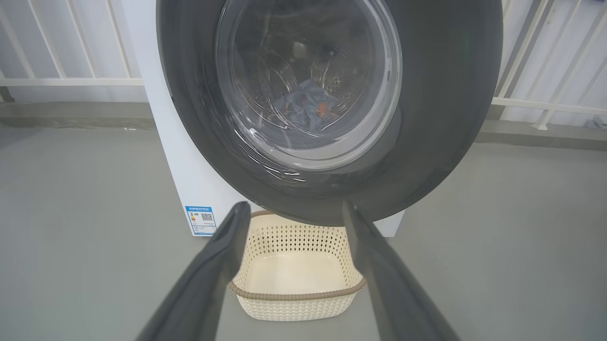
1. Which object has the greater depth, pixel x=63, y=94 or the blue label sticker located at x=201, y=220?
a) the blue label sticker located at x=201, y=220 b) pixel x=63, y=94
b)
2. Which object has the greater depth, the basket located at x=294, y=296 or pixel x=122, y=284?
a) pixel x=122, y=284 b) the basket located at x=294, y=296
a)
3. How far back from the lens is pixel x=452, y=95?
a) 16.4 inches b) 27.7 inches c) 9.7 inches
c)
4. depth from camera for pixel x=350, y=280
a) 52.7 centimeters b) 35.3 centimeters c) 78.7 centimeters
a)
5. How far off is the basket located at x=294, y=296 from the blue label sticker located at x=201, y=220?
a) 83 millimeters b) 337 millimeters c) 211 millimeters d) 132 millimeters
b)
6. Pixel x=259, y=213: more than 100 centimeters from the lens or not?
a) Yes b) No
b)
